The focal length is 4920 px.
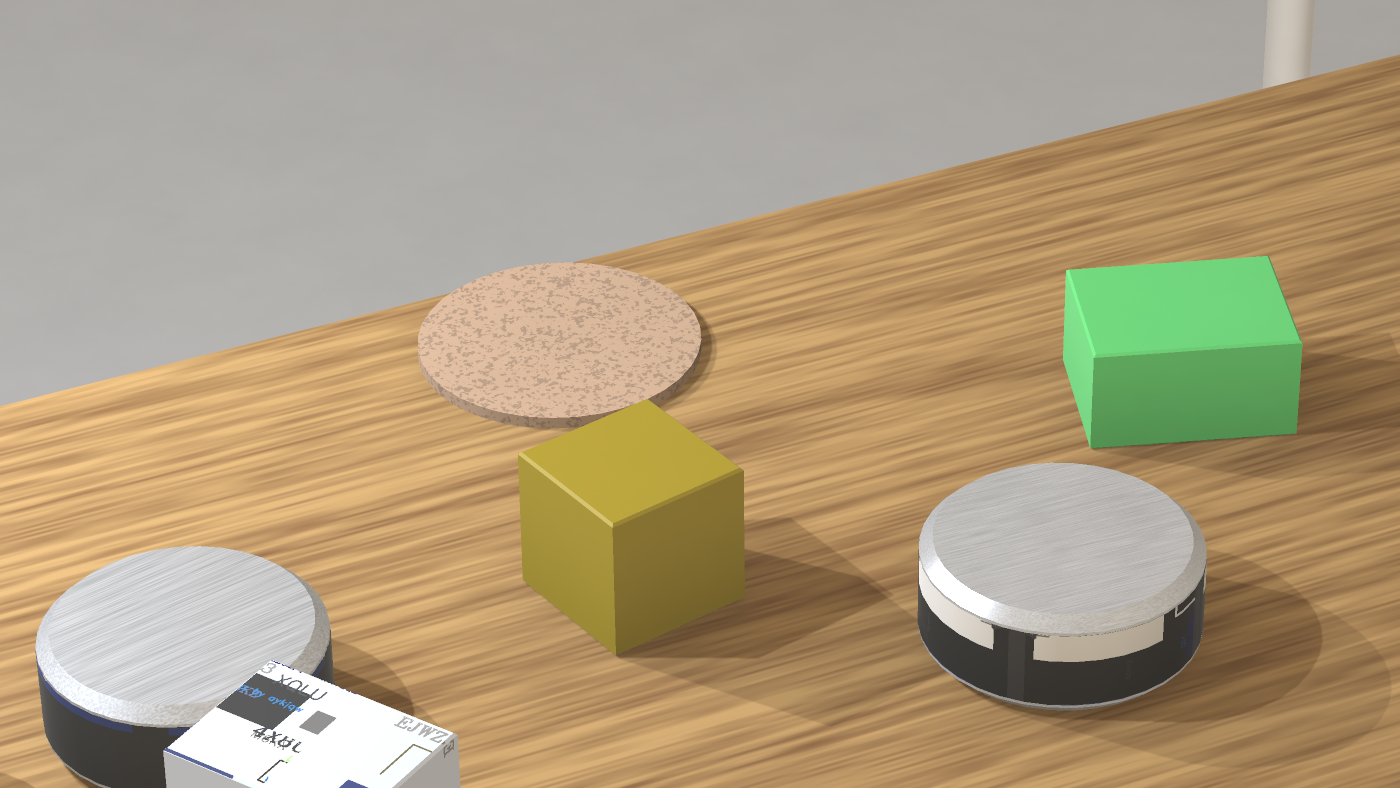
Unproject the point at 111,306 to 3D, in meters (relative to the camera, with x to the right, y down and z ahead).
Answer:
(-0.369, -0.055, 3.085)

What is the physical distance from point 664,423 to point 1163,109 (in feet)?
6.002

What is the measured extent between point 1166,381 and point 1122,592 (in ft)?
0.423

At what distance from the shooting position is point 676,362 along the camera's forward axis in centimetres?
158.7

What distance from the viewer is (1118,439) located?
1549 mm

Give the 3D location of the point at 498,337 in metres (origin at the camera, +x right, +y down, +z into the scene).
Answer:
(-0.066, -0.018, 1.601)

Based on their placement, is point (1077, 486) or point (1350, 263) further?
point (1350, 263)

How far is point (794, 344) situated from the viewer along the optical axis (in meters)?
1.602

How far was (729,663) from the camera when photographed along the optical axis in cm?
146.0

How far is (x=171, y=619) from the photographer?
142.2cm

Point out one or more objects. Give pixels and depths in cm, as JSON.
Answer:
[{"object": "can", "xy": [1061, 586], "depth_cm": 143.0}, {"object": "box", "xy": [1181, 352], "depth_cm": 153.3}]

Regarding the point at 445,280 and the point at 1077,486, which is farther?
the point at 445,280

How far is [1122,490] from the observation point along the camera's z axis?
1.470 meters

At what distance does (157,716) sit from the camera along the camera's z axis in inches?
54.65

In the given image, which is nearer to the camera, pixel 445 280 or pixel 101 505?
pixel 101 505

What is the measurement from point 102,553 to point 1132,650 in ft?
1.053

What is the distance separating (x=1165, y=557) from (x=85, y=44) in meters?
2.018

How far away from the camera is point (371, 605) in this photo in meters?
1.486
